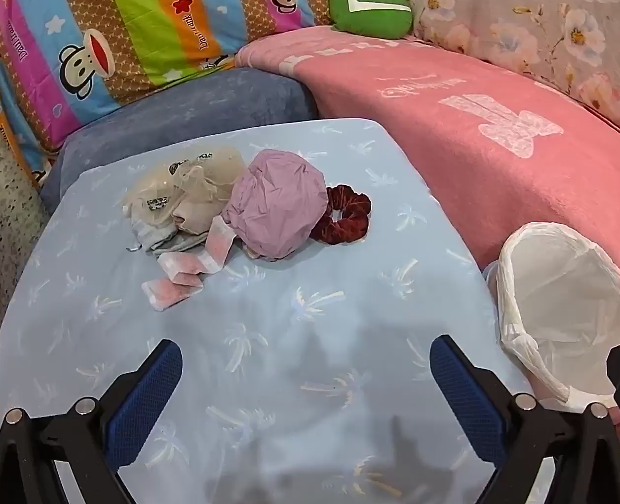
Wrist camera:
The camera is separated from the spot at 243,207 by 298 mm.
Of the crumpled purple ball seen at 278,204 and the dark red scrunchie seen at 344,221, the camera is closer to the crumpled purple ball.
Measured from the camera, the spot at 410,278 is 300 mm away.
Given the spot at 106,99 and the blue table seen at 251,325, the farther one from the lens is the spot at 106,99.
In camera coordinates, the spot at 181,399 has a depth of 226 mm.
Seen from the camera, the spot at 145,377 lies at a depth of 79 mm.
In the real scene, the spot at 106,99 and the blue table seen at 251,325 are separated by 936 mm, point to point.
